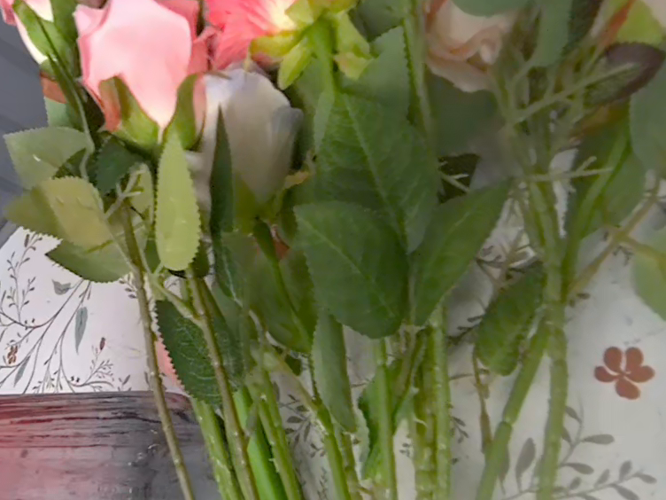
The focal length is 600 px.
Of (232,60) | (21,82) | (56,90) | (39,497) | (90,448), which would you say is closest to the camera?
(39,497)

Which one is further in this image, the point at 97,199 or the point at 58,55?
the point at 58,55

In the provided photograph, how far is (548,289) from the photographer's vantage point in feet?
0.714

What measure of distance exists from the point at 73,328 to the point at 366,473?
0.276 metres

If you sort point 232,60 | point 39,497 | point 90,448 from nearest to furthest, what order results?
point 39,497, point 90,448, point 232,60

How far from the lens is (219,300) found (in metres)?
0.238

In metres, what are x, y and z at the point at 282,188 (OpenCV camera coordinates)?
(-0.024, -0.024, 0.257)

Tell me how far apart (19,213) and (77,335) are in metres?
0.179

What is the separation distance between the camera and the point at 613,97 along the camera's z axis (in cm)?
23.1

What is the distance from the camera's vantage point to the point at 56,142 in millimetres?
279

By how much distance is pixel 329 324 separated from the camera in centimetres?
22.8

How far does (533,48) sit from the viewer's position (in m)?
0.218

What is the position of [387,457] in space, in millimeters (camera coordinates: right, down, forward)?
(17, 68, 210)

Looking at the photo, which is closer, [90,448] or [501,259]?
[90,448]

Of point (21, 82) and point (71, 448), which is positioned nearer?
point (71, 448)

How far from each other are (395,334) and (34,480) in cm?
14.7

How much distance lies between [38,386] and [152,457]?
21.9cm

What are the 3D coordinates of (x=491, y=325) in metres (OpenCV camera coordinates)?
(0.055, 0.028, 0.237)

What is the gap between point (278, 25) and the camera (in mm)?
233

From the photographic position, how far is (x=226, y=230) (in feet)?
0.779

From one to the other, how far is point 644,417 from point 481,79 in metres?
0.123

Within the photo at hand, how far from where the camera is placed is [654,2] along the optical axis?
0.227m

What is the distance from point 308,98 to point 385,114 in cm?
4.6
